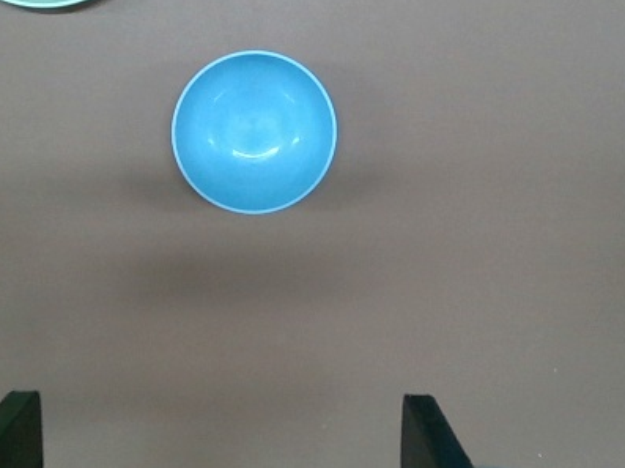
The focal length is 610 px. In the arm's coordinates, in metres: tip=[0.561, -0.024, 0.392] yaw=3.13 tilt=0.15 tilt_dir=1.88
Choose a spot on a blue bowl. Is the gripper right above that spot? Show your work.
Blue bowl: at (252, 126)
Spot straight below the gripper: (230, 149)
Offset right in the picture ≈ 0.021 m
Offset up in the picture ≈ 0.019 m
Picture right, in the arm's axes = (cos(yaw), sin(yaw)) = (cos(3.13), sin(3.13)) = (-1.000, 0.012)
Picture up, in the arm's axes = (-sin(yaw), cos(yaw)) = (-0.012, -1.000)
Move = offset right × picture right + offset up × picture up = 0.021 × (-1.000, 0.012) + 0.019 × (-0.012, -1.000) = (-0.021, -0.019) m
Target = tip + move = (0.561, -0.024) + (-0.021, -0.019) = (0.540, -0.043) m
Length of the move = √((-0.021)² + (-0.019)²) = 0.028 m
Lined up (within 0.02 m)? 0.028 ≥ 0.02, so no
